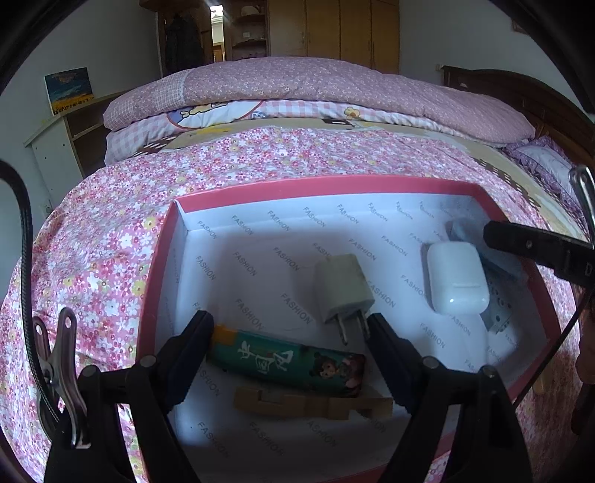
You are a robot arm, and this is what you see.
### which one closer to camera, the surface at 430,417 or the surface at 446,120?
the surface at 430,417

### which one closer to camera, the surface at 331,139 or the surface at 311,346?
the surface at 311,346

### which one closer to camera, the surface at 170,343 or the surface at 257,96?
the surface at 170,343

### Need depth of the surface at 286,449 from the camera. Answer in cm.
about 8.0 centimetres

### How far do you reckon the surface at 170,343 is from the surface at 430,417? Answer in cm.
about 9.9 centimetres

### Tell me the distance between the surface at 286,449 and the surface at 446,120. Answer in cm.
about 93.7 centimetres

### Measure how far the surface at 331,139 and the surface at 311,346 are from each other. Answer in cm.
about 33.9 centimetres

